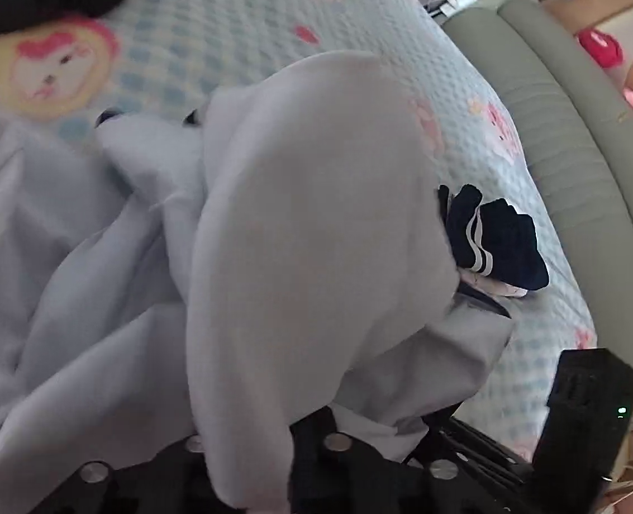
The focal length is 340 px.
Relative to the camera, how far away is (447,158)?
0.526 meters

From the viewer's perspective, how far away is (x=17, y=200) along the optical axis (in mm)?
102

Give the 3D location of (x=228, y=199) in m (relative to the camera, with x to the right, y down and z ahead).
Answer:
(-0.019, -0.013, 0.072)

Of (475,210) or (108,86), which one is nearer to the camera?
(108,86)

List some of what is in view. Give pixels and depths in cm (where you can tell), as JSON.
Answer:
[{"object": "bed", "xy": [251, 12], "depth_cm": 31.4}, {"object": "white shirt", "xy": [301, 252]}]

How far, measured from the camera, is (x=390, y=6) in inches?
27.18

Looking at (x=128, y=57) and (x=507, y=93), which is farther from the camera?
(x=507, y=93)

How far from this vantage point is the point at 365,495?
5.9 cm

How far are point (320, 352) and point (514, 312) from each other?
1.393ft

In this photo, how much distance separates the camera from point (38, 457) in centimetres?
7.1

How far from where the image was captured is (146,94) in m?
0.177

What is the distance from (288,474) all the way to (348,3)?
0.748 m

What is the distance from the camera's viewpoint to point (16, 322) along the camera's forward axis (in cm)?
9.4

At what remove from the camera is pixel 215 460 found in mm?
65

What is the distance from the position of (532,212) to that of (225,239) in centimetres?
73.5

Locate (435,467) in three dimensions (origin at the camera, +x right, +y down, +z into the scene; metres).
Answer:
(0.031, 0.050, 0.070)

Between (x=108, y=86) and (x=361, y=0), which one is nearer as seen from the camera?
(x=108, y=86)

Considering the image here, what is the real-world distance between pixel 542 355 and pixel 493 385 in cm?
14.4
